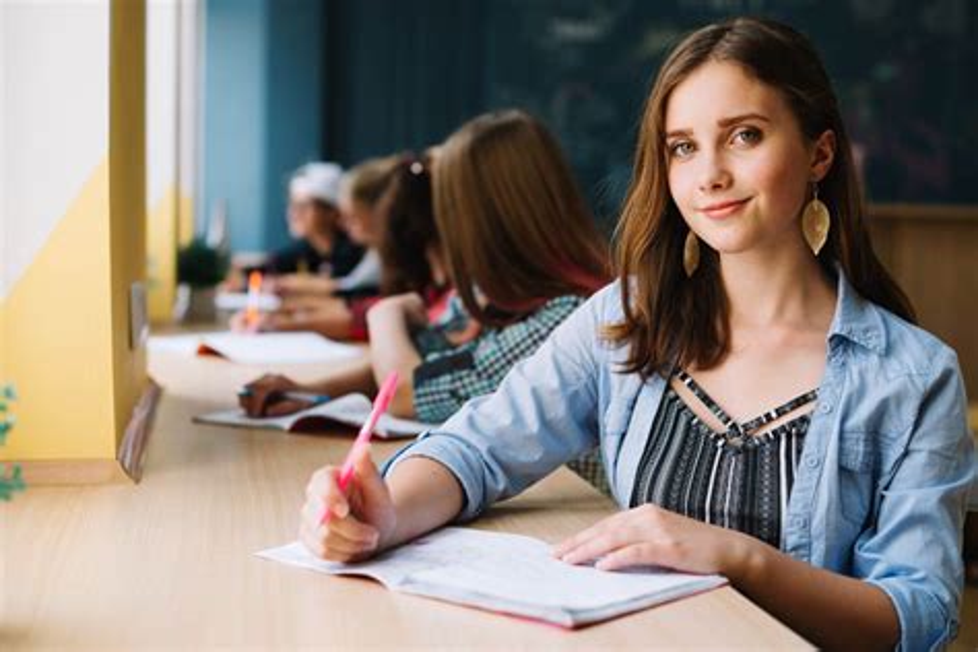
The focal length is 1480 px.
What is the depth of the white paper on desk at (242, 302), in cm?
441.2
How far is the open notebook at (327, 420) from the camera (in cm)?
211.3
